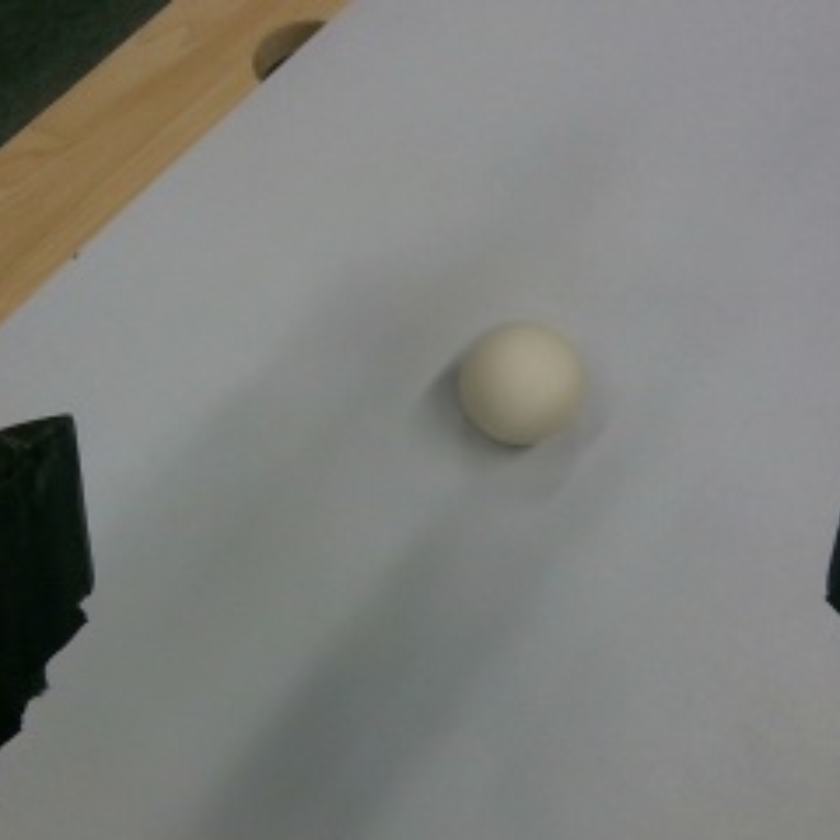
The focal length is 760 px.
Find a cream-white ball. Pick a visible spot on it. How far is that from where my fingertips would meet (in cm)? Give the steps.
Where the fingertips would meet: at (453, 470), depth ≈ 11.4 cm
Cream-white ball: at (519, 365), depth ≈ 23.5 cm
Forward = object depth - fingertip depth = 23.5 - 11.4 = 12.1 cm
Right of the fingertips ≈ 3.1 cm
Down from the fingertips ≈ -2.4 cm
Straight-line distance = √(forward² + right² + down²) = √(12.1² + 3.1² + (-2.4)²) = 12.7 cm
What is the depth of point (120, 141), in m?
0.362
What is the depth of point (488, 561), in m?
0.248
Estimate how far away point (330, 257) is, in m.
0.300
